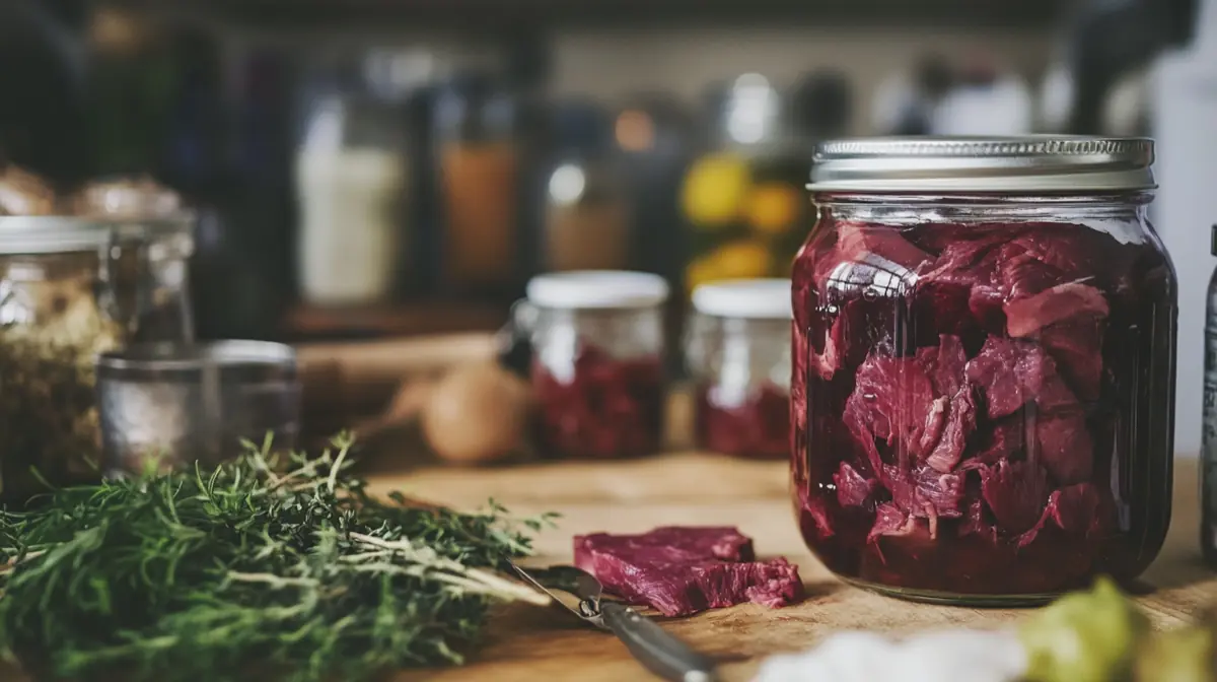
Question: How far off is the large glass mason jar near <981, 366> from whoever took this picture? (Unit: centimetres)
Answer: 47.2 centimetres

Question: how far away is the clear glass jar on left near <597, 363> from the camera in this shot
(Unit: centimetres)
Answer: 69.0 centimetres

Question: So how far away from us is the thin beef slice near <687, 570> in this picture? (Unit: centimetres)
Answer: 49.7 centimetres

Question: How much depth separates the silver metal jar lid near <982, 164> from the point at <438, 218>? (Unit: centimetres)
Answer: 51.2 centimetres

Question: How far are the silver metal jar lid near <982, 164> and the clear glass jar on left near <597, 363> from each other? (Unit: centimetres)
Answer: 24.1 centimetres

Question: the camera and the point at <1025, 403> more than 25 centimetres apart? Yes or no?
Answer: yes

Question: Depth ordering question: the point at <1091, 328> in front of the point at <432, 222> relative to the camera? Yes or no?
Answer: yes

Question: So how far is the large glass mason jar near <981, 366> from the point at <432, 222>? (Unit: centimetres)
Answer: 56.2 centimetres

